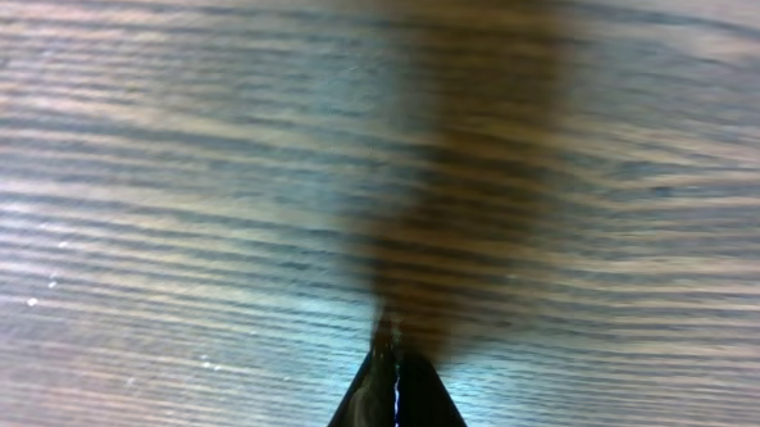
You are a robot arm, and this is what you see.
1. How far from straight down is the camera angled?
approximately 25°
